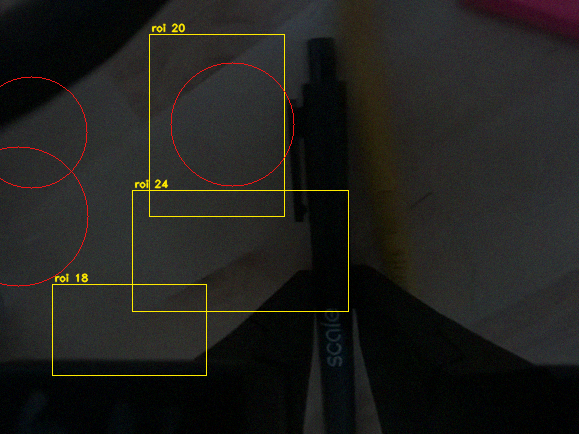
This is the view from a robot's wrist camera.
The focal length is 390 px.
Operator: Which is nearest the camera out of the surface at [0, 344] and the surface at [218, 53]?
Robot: Looks like the surface at [218, 53].
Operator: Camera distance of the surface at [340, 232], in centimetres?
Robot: I'd say 9.3 cm.
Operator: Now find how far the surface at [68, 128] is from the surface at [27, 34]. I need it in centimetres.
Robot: I get 2.3 cm.
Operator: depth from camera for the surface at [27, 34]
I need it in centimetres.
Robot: Looks like 9.6 cm.
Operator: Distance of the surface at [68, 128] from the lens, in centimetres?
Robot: I'd say 10.2 cm.
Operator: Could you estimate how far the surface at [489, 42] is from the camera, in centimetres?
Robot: Estimated at 8.2 cm.
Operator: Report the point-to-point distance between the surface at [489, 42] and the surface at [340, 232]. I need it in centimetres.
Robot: It comes to 5.2 cm.
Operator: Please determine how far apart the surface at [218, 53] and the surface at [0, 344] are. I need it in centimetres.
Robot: Straight line: 11.8 cm.
